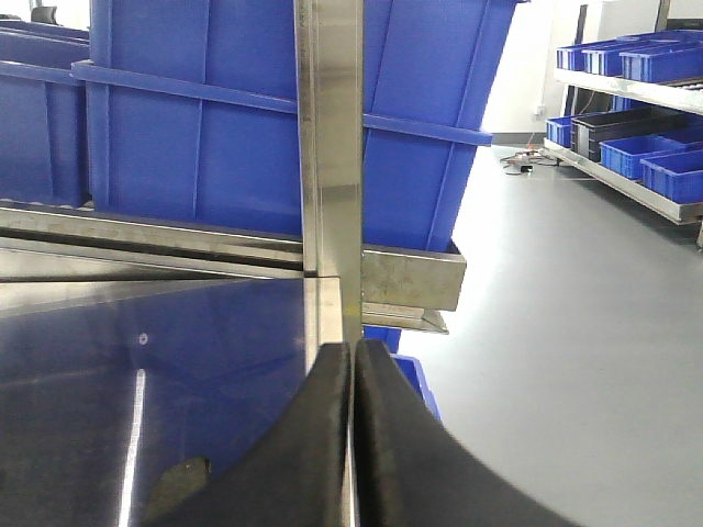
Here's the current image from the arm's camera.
Input: Work out how far the point at (634, 165) is from the camera's viewpoint. In centimeters, please. Format: JSON
Output: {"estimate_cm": 354.8}
Input: Please report the distance between the lens and the point at (352, 111). In centimeters, please. Format: JSON
Output: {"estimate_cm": 53.5}
Input: How much distance separates the camera from the point at (386, 371)? In centimeters, please. Format: JSON
Output: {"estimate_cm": 10.5}
Input: Tell me the distance from the camera to the point at (547, 258). In centimeters, please. Format: JSON
Output: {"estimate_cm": 293.2}
Input: Between the point at (701, 489) and the point at (634, 165), how far is it? In centimeters, please. Format: JSON
Output: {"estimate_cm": 255.5}
Input: Pick the farther one: the point at (267, 257) or the point at (111, 343). Format: JSON
Output: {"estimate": "point at (267, 257)"}
